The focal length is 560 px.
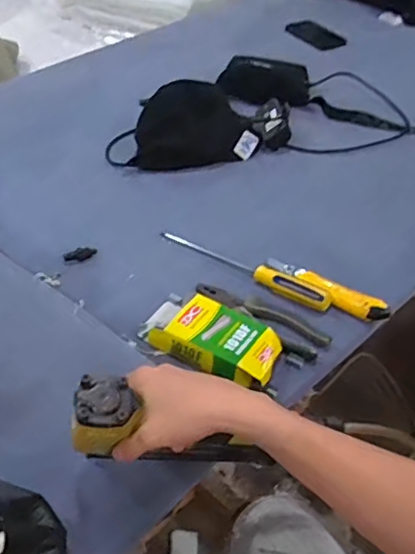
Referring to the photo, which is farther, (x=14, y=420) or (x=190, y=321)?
(x=190, y=321)

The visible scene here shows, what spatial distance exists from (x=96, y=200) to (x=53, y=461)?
0.49 m

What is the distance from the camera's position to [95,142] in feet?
3.68

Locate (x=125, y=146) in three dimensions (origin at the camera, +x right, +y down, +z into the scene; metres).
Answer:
(-0.143, -0.226, 1.035)

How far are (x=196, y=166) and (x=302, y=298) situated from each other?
1.207 feet

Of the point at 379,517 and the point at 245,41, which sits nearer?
the point at 379,517

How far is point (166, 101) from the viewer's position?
1.03m

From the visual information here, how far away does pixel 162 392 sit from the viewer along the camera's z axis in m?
0.46

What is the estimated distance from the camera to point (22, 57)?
1737 millimetres

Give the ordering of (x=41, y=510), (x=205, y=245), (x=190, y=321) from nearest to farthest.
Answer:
1. (x=41, y=510)
2. (x=190, y=321)
3. (x=205, y=245)

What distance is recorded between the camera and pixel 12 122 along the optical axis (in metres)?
1.19

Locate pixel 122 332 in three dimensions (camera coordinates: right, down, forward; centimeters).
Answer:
(-11.1, 7.3, 73.1)

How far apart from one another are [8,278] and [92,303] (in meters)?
0.14

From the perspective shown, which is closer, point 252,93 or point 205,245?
point 205,245

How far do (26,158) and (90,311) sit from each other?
1.568 ft

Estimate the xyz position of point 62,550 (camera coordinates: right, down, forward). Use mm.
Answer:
(-130, 245, 484)

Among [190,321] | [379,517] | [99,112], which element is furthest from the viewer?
[99,112]

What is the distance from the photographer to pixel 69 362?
68.8cm

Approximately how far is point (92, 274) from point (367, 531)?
530 mm

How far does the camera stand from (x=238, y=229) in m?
0.94

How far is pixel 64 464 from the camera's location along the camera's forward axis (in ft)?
1.84

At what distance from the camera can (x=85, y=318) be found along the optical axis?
2.450ft

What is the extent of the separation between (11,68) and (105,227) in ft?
3.15
